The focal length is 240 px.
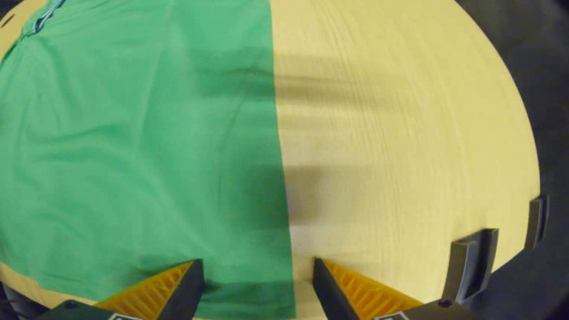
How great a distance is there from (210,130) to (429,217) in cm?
16.4

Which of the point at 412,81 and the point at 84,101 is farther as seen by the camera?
the point at 412,81

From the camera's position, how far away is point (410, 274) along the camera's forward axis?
0.138 meters

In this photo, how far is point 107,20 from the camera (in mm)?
140

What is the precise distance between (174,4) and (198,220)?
20.5 cm

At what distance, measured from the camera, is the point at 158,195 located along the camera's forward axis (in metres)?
0.123

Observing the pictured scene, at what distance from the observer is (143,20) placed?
0.144 metres

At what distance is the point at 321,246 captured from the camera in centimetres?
13.4

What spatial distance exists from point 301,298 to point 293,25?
223 mm

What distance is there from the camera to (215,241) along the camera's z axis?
0.124m

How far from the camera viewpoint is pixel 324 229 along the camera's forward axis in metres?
0.136

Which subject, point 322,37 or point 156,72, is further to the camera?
point 322,37

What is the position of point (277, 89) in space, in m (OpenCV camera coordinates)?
(-0.004, -0.051, 0.146)

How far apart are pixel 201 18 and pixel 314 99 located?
119 mm

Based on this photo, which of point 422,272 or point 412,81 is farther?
point 412,81

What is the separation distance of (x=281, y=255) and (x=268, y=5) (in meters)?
0.218

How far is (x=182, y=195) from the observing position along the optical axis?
0.410ft

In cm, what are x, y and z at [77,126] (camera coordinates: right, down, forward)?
(-14.4, -2.9, 11.9)

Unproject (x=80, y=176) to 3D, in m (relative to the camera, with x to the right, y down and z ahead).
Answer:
(-0.135, 0.012, 0.115)

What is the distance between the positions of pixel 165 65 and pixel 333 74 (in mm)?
117

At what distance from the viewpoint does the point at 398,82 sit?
0.529ft
